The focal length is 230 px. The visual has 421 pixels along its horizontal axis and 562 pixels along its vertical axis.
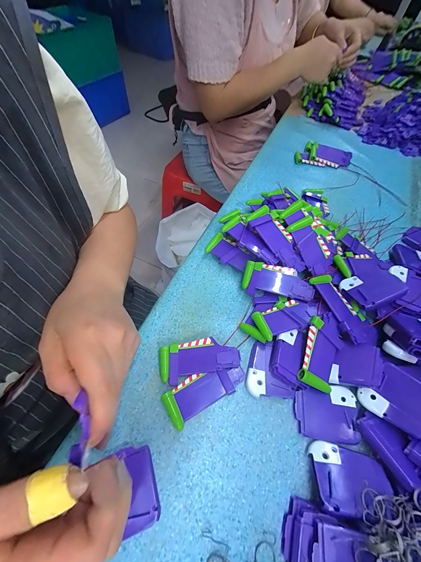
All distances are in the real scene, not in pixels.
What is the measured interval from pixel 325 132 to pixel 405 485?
0.663 metres

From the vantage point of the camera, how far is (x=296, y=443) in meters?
0.230

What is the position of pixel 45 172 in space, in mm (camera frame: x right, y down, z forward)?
(-147, -96, 201)

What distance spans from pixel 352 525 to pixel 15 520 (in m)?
0.229

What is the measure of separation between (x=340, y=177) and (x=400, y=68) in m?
0.611

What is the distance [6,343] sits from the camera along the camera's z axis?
0.179 metres

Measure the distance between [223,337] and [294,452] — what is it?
0.134m

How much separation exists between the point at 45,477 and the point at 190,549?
0.155 m

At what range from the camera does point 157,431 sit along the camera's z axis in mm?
230

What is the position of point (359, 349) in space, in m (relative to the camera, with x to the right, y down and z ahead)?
(0.165, 0.076, 0.251)

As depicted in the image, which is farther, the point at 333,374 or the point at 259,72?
the point at 259,72

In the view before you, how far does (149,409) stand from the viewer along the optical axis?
240 mm

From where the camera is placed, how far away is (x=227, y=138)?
69.6 cm

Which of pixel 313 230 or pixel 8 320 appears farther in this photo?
pixel 313 230

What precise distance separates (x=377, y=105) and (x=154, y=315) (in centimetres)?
80.8

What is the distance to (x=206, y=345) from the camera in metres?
0.263

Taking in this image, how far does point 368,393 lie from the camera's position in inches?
9.26

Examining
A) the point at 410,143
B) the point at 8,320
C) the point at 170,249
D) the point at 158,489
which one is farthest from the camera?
the point at 170,249

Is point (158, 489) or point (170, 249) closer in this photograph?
point (158, 489)

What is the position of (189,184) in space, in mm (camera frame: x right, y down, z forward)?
(-81, -375, 882)

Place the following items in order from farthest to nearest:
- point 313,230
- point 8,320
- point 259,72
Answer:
point 259,72
point 313,230
point 8,320

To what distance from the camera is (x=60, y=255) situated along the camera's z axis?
22.3 cm

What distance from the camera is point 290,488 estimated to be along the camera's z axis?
212 mm
